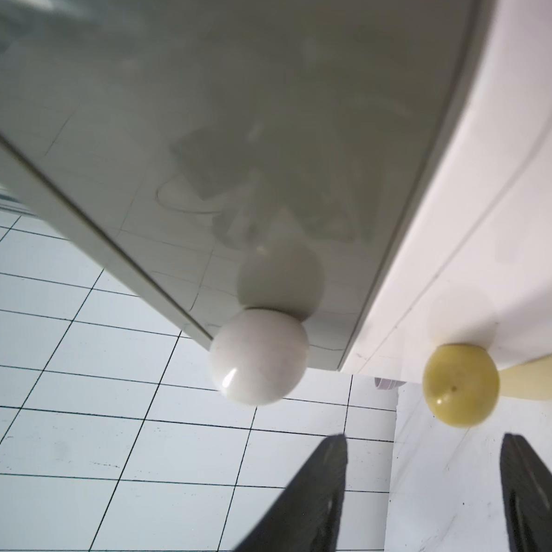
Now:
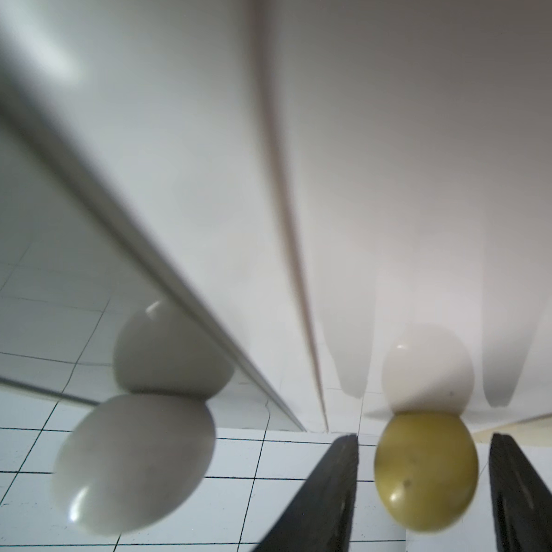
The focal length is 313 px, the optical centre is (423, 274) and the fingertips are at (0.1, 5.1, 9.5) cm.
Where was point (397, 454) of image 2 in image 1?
[447, 369]
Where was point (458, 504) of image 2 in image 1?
[486, 408]
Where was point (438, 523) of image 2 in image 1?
[472, 419]
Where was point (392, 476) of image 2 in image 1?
[441, 385]
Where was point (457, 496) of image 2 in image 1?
[486, 402]
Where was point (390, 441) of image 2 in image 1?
[440, 360]
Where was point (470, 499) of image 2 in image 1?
[494, 408]
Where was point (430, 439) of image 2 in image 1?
[470, 362]
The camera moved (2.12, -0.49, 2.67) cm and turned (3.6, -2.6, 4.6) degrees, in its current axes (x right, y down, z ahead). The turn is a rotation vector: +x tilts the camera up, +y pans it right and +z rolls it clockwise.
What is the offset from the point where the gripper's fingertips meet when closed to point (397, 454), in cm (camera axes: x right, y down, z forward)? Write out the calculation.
In image 1: (447, 369)
Lens distortion: small
With the camera's turn undone = (447, 369) rotated by (-3.6, 2.6, -4.6) degrees = (471, 389)
Parallax in x = 471 - 397 = 74 px
Pixels from centre = 471 - 423 = 48 px
Depth = (focal length * move right - pixels from centre * move ahead) / parallax = (313 * 2.12 - 48 * 2.67) / 74 = (663.56 - 128.16) / 74 = 535.4 / 74 = 7.2 cm
Right of the camera ≈ -0.6 cm
Down from the camera ≈ 3.9 cm
From the fingertips = (right, down, depth) - fingertips = (-0.6, 3.9, 7.2) - (0.1, 5.1, 9.5) = (-0.7, -1.2, -2.3) cm
Between the fingers? no
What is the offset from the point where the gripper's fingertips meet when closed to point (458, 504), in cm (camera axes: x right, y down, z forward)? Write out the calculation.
In image 1: (486, 408)
Lens distortion: small
With the camera's turn undone = (486, 408) rotated by (-3.6, 2.6, -4.6) degrees = (515, 427)
Parallax in y = 427 - 504 = -77 px
Pixels from centre = 427 - 274 = 153 px
Depth = (focal length * move down - pixels from centre * move ahead) / parallax = (313 * (-0.49) - 153 * 2.67) / (-77) = (-153.37 - 408.51) / (-77) = -561.88 / (-77) = 7.3 cm
Right of the camera ≈ 0.8 cm
Down from the camera ≈ 5.0 cm
From the fingertips = (right, down, depth) - fingertips = (0.8, 5.0, 7.3) - (0.1, 5.1, 9.5) = (0.7, -0.1, -2.2) cm
Between the fingers? maybe
